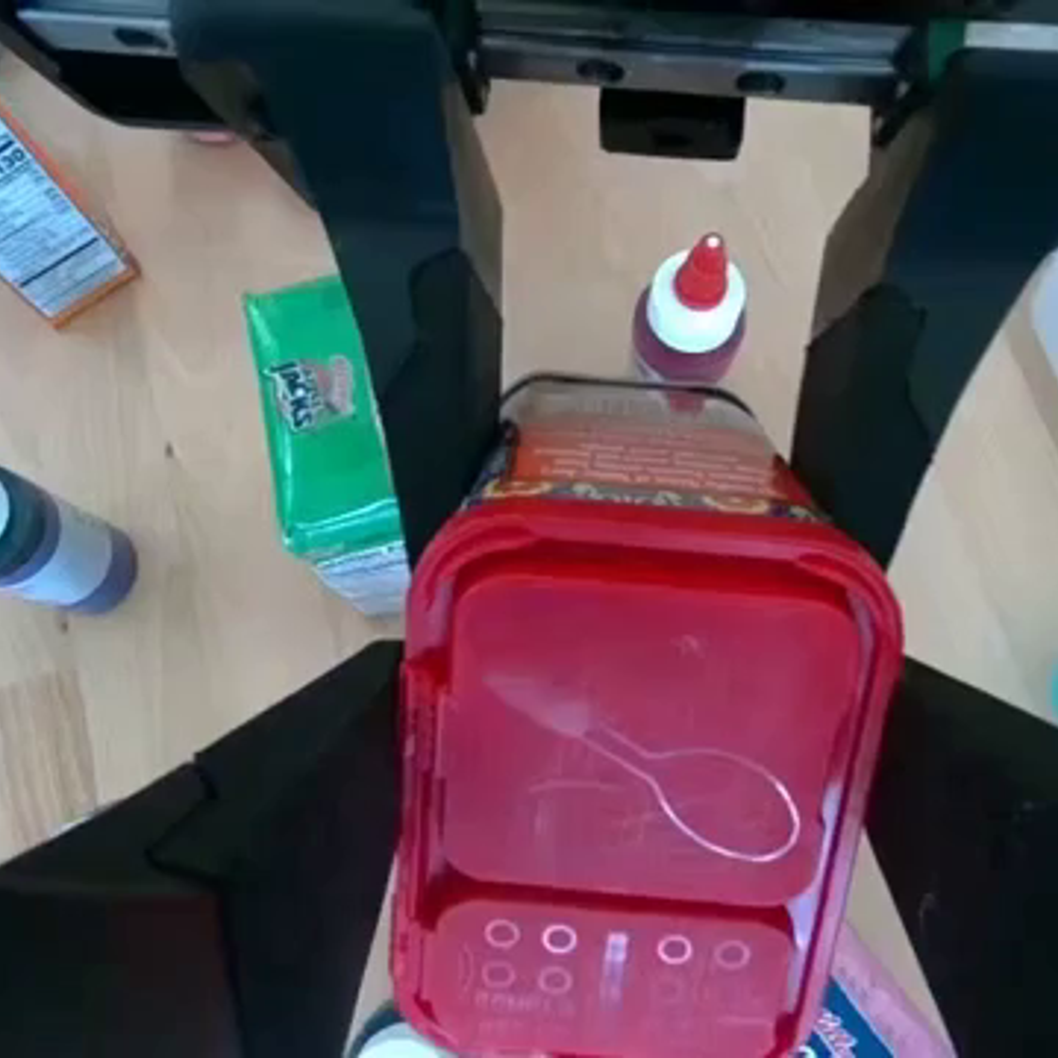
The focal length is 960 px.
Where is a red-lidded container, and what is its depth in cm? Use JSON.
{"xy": [653, 659], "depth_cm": 8.8}
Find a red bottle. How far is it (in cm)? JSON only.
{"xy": [692, 304], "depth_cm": 27.3}
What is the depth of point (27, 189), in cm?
31.6
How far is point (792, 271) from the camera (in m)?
0.384
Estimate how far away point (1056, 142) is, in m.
0.094
